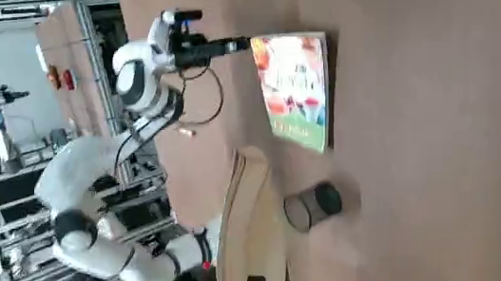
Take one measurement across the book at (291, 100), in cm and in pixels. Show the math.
Real size ≈ 24.3 cm
Edges: (288, 33), (294, 141)
Apparent size = √((294 − 288)² + (141 − 33)²) = 108 px
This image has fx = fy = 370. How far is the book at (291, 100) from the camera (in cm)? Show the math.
Depth = focal length × real size ÷ apparent size = 370 × 24.3 ÷ 108 = 83.2 cm
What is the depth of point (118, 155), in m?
1.00
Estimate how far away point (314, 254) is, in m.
0.96
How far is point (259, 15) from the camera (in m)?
0.85
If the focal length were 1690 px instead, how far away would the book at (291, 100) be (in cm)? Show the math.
Depth = focal length × real size ÷ apparent size = 1690 × 24.3 ÷ 108 = 380.2 cm
